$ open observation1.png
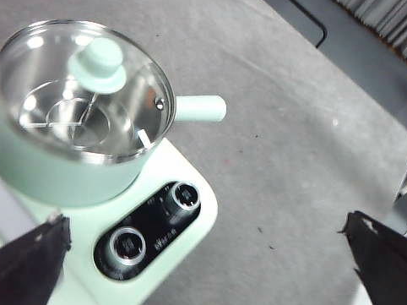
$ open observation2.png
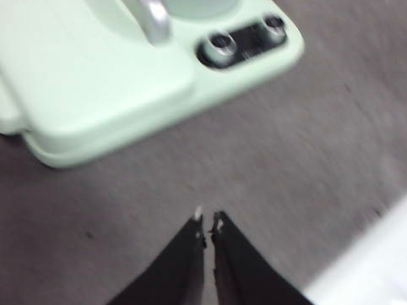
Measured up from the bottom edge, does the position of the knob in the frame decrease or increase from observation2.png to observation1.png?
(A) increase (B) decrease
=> B
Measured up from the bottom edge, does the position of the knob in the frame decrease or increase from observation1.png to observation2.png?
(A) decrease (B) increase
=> B
